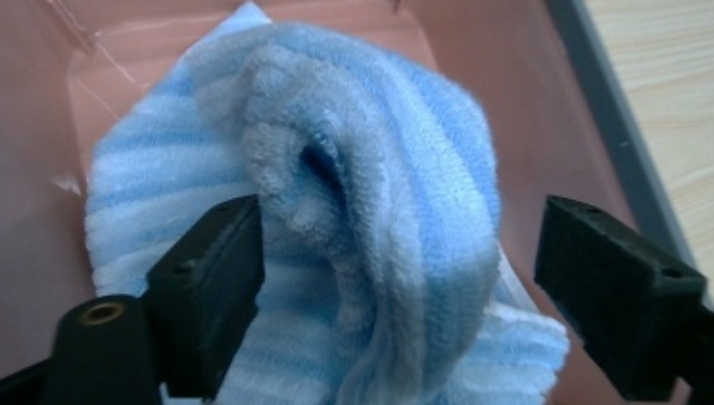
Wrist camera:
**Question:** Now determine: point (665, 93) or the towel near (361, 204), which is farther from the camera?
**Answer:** point (665, 93)

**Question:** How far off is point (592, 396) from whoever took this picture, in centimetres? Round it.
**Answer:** approx. 18 cm

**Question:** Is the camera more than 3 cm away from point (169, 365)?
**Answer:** yes

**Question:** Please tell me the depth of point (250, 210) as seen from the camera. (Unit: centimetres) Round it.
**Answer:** approx. 9 cm

